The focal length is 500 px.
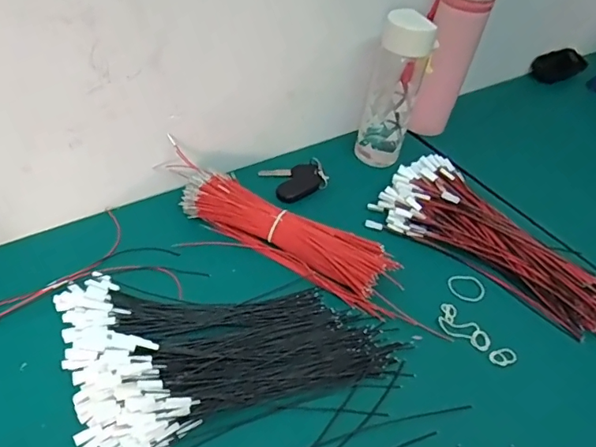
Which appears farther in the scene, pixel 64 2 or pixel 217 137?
pixel 217 137

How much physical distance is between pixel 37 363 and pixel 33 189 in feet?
0.56

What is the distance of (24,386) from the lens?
0.40m

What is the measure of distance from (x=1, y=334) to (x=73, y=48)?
257 millimetres

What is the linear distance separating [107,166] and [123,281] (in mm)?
131

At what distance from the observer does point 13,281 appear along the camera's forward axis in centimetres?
46.6

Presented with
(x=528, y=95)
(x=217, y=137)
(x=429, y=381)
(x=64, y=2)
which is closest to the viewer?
(x=64, y=2)

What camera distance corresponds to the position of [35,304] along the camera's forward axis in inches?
17.64

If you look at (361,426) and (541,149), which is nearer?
(361,426)

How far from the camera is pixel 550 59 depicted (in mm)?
897

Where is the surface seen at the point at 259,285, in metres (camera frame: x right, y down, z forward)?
(-0.040, 0.063, 0.503)

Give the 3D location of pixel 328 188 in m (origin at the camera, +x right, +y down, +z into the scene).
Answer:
(0.038, -0.044, 0.626)

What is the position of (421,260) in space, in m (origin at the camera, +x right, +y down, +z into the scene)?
(0.134, 0.040, 0.552)

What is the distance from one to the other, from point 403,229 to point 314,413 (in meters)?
0.25

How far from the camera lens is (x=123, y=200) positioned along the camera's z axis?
555 mm

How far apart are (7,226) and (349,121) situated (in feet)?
1.39

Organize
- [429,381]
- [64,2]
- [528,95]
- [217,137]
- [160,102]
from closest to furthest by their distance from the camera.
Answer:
[64,2] → [429,381] → [160,102] → [217,137] → [528,95]

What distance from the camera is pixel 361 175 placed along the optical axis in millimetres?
620

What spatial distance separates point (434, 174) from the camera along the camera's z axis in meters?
0.60

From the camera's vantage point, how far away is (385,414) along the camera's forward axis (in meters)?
0.43

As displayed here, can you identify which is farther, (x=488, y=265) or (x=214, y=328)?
(x=488, y=265)

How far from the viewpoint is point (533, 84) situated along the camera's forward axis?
94.8 centimetres

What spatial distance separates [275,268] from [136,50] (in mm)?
252
